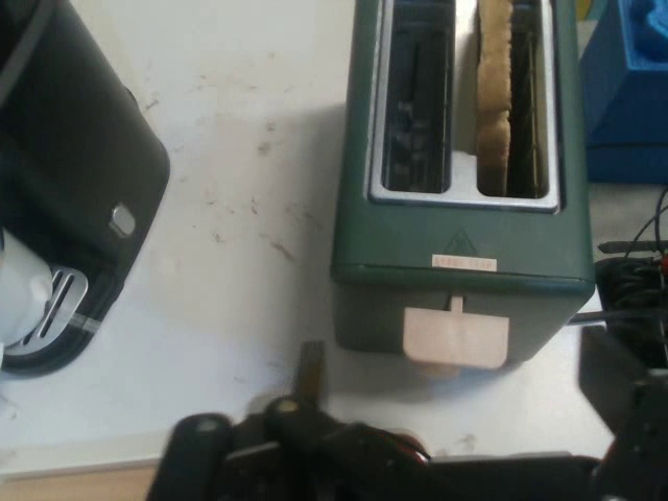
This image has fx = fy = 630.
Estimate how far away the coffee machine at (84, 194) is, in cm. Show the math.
True span ≈ 21.3 cm
Edge pixels: (84, 27), (84, 348)
Span in the image = 348 − 27 = 321 px
Distance = focal length × true span ÷ span in the image = 630 × 21.3 ÷ 321 = 41.8 cm
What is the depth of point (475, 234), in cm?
30.3
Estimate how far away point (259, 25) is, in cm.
55.6
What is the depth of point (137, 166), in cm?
44.7
